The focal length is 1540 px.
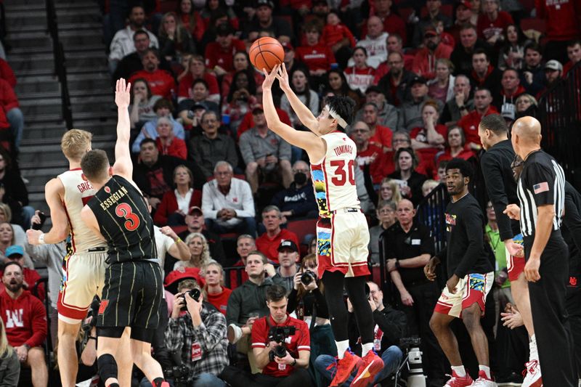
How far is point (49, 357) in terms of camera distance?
59.3 feet

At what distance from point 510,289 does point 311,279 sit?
395 cm

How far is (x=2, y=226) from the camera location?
19.3 m

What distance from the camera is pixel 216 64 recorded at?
89.1 ft

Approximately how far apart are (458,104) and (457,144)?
2.48m

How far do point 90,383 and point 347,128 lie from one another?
891cm

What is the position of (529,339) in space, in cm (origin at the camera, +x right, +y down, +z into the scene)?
(242, 147, 1559)

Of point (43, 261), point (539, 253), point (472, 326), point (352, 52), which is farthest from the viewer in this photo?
point (352, 52)

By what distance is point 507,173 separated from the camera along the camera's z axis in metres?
14.0

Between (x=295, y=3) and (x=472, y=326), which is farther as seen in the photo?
(x=295, y=3)

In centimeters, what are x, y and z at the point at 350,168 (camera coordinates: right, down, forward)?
(51, -22, 1326)

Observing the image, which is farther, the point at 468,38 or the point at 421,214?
the point at 468,38

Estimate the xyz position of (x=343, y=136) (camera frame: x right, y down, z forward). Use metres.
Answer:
(0.46, -0.50, 13.38)

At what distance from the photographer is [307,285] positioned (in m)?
15.5

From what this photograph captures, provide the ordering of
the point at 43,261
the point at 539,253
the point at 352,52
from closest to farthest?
the point at 539,253 < the point at 43,261 < the point at 352,52

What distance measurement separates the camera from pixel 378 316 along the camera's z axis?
16.3 metres

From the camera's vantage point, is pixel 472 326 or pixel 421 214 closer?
pixel 472 326

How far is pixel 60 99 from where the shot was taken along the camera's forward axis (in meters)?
25.8

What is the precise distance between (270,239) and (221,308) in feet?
7.26

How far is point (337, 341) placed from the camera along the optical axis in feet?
43.1

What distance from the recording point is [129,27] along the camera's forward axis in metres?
27.1

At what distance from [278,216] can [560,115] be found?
393 cm

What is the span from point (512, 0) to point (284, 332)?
1499 cm
